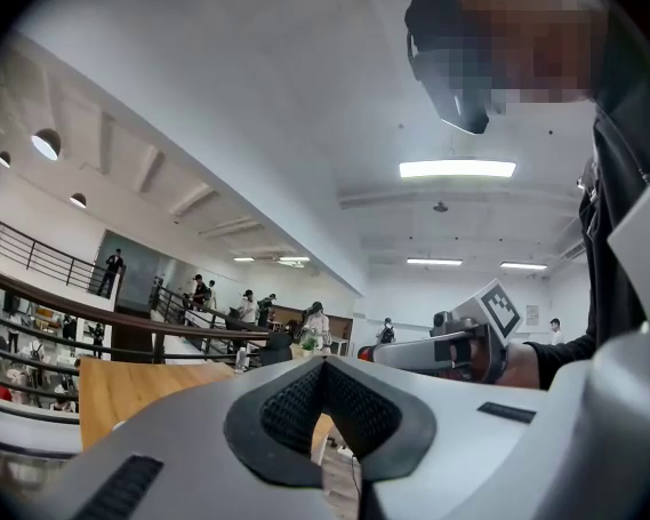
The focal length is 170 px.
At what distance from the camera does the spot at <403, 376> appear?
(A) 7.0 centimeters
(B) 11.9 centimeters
A
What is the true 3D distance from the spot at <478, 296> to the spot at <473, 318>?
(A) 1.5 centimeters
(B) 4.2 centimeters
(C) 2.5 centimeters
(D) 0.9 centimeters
C
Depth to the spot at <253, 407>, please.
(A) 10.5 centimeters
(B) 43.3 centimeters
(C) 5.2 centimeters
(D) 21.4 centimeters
C
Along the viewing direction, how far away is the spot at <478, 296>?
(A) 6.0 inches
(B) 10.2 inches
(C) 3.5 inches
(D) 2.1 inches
A
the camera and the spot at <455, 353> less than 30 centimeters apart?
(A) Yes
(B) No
A
